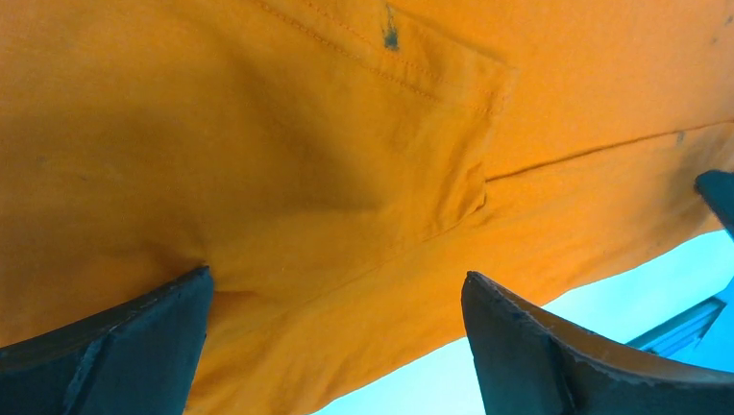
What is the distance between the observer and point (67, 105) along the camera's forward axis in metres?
0.103

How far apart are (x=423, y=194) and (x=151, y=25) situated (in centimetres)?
11.8

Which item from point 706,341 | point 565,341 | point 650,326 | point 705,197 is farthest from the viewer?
point 706,341

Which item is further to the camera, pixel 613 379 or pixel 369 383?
pixel 369 383

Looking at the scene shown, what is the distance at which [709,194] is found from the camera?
28.6 centimetres

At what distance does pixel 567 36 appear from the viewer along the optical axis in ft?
0.611

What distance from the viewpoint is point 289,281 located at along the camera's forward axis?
0.526 ft

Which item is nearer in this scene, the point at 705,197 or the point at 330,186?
the point at 330,186

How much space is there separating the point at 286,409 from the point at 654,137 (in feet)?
0.915

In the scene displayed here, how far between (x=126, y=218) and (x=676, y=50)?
29.2 centimetres

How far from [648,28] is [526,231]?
12.3 cm

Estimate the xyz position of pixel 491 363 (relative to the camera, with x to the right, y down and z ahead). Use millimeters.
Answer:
(35, 44, 116)

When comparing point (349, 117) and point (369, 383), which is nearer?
point (349, 117)

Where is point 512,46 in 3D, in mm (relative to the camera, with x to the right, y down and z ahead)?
(60, -67, 172)

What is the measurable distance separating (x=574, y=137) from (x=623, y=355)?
17.6cm

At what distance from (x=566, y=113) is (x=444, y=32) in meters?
0.098

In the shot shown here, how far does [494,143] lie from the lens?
0.193 metres

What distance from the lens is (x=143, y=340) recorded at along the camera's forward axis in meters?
0.097

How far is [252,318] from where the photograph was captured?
159 mm

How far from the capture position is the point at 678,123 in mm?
281

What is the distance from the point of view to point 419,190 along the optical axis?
17.8cm

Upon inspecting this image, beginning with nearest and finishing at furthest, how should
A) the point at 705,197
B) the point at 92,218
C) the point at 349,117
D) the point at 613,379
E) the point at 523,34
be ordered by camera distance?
the point at 613,379
the point at 92,218
the point at 349,117
the point at 523,34
the point at 705,197

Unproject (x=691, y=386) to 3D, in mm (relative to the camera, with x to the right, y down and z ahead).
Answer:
(38, 21, 49)
